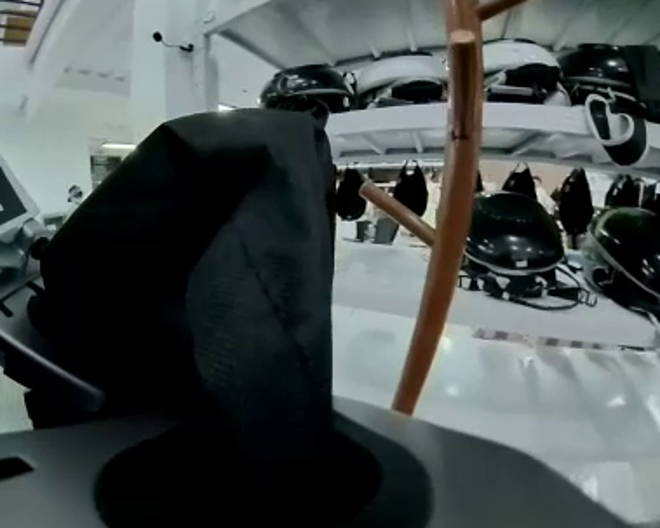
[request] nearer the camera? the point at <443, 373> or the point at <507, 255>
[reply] The point at <507, 255>
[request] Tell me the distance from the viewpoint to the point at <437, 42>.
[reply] 87.4 cm
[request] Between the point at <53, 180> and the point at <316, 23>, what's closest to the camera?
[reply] The point at <316, 23>
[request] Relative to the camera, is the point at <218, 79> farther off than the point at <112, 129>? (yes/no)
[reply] No
